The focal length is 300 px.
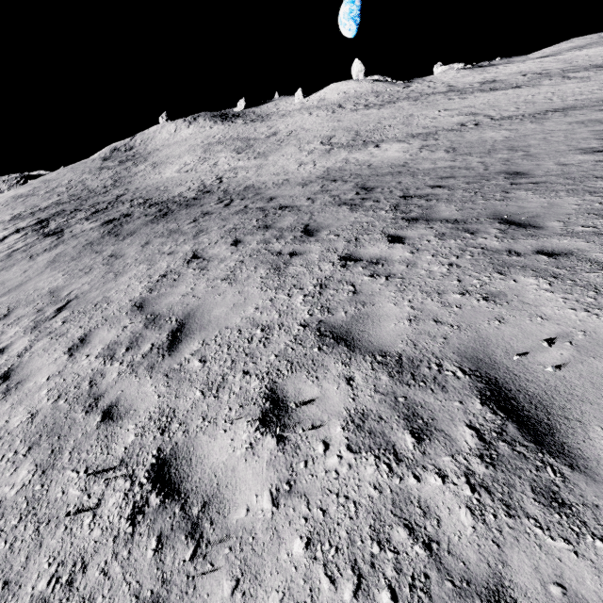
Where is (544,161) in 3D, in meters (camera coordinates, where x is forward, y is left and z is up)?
(8.61, -6.93, 4.00)

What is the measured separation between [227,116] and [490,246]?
7520 centimetres

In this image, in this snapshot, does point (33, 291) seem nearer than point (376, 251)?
No

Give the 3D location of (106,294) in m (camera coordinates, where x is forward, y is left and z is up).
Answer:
(6.73, 4.35, 0.16)

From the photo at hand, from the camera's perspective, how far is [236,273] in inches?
235

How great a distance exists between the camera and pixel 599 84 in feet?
61.4

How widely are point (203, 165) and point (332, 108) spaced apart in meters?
21.5

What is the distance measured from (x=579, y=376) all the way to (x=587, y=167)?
7.68 metres

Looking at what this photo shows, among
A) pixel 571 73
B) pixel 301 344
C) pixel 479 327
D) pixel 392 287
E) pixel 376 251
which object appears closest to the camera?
pixel 479 327

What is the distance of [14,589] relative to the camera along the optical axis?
6.91 ft

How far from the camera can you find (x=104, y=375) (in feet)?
13.4

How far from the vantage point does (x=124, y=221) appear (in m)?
14.8

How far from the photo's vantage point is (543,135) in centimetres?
1197

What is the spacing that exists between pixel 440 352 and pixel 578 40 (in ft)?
224

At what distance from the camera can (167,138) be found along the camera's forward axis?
204 feet

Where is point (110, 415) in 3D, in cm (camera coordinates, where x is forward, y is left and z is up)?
(338, 214, -127)

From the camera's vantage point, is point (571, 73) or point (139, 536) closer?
point (139, 536)

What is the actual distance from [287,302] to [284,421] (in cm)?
208

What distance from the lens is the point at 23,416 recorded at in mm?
3746

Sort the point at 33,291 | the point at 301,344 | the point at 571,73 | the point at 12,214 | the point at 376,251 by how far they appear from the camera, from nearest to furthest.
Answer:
1. the point at 301,344
2. the point at 376,251
3. the point at 33,291
4. the point at 571,73
5. the point at 12,214

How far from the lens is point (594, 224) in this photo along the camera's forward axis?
4.48m

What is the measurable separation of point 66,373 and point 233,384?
9.39 ft

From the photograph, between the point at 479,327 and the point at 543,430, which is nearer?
the point at 543,430
